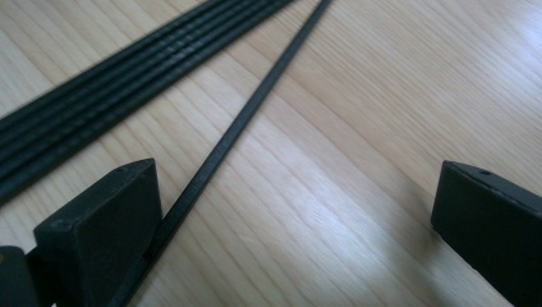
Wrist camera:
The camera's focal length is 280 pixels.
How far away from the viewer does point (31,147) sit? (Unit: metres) Approx. 0.100 m
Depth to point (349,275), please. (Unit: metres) Approx. 0.089 m
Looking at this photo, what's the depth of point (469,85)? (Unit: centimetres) Approx. 11.8 cm
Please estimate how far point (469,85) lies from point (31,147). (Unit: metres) Approx. 0.175 m
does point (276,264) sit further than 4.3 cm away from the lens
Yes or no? Yes
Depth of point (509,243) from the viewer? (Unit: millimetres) Approx. 61 mm
